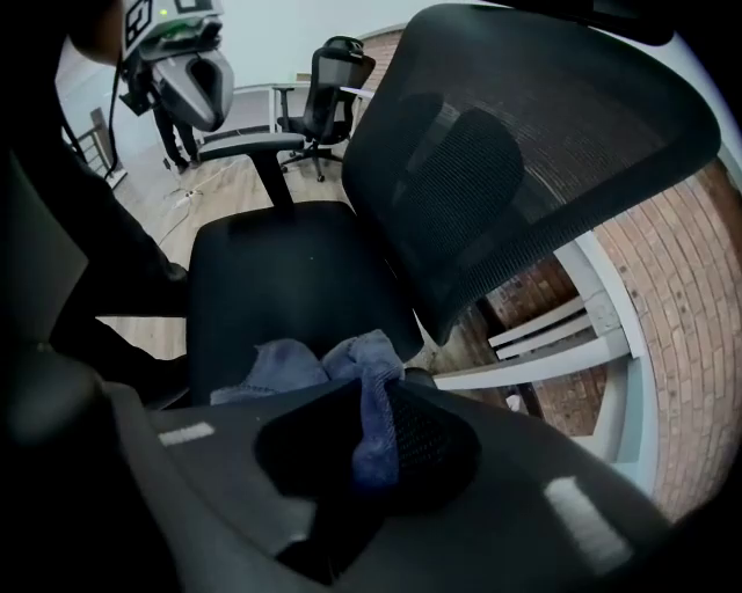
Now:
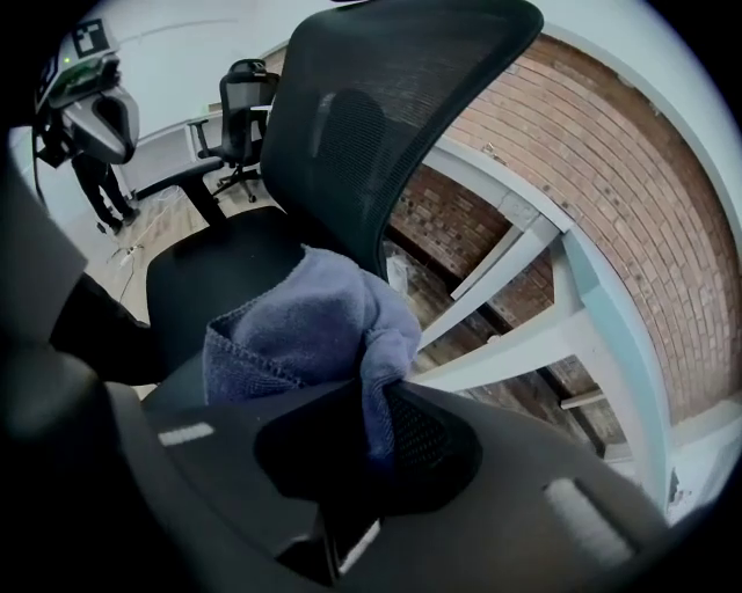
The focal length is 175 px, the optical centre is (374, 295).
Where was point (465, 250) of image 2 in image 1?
[520, 301]
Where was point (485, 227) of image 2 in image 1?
[549, 285]
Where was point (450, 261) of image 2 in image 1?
[501, 305]
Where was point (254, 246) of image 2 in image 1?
[315, 245]
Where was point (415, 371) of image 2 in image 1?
hidden
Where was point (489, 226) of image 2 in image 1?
[554, 286]
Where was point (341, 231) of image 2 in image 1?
[418, 272]
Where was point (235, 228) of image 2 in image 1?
[300, 218]
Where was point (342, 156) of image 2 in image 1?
[451, 192]
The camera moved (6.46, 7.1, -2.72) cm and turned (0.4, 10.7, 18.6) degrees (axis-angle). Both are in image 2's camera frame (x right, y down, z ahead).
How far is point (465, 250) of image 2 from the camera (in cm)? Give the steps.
In image 1: (520, 301)
Lens distortion: too large to triangulate
Depth: about 90.9 cm
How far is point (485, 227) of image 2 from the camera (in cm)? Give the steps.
In image 1: (549, 285)
Lens distortion: too large to triangulate
Depth: about 76.5 cm
